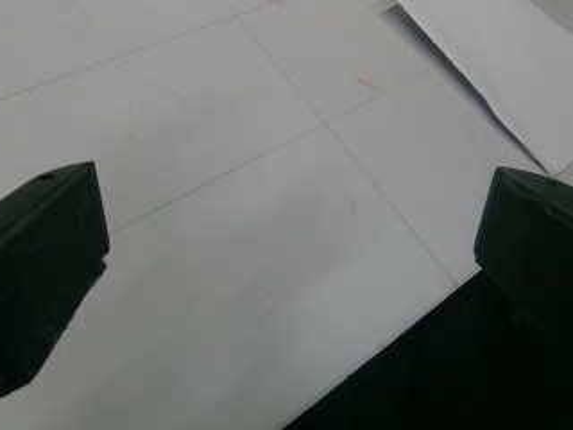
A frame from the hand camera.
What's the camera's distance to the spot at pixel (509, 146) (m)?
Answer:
Maybe 0.234 metres.
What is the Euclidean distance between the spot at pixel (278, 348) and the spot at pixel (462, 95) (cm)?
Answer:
approx 18.9 centimetres
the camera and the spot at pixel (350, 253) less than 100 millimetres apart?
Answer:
no
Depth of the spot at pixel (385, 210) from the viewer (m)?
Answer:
Its depth is about 0.201 metres.
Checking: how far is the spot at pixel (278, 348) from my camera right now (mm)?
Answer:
It's 164 millimetres away.
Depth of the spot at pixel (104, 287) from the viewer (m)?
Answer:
I'd estimate 0.160 metres.
